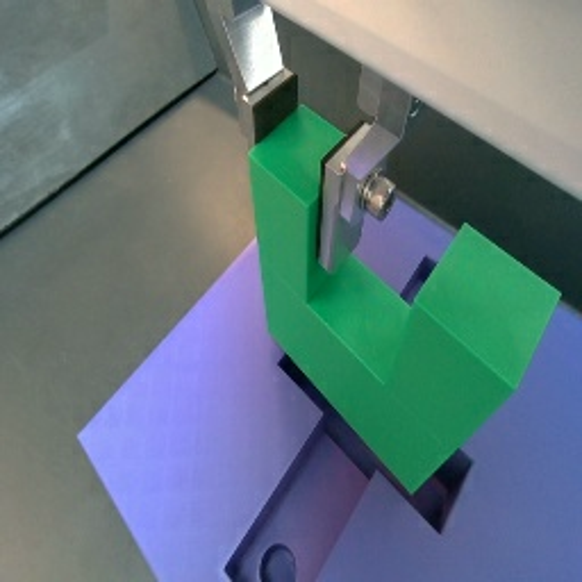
The spot at pixel (492, 398) has a depth from the camera of 10.2 centimetres.
Seen from the camera, the spot at pixel (251, 389) lies at a depth of 20.4 centimetres.
The distance separating the spot at pixel (492, 398) and the spot at pixel (194, 376) is roughly 15.7 centimetres.
Depth comparison of the spot at pixel (139, 112) and the spot at pixel (194, 376): the farther is the spot at pixel (139, 112).
Relative to the spot at pixel (392, 132), the spot at pixel (189, 455) is further back by 7.6 centimetres.
Measured from the camera, the spot at pixel (21, 67) is 36.0 centimetres away.
The real-world distance between the spot at pixel (251, 389) and the spot at pixel (139, 112) is approximately 32.5 centimetres.
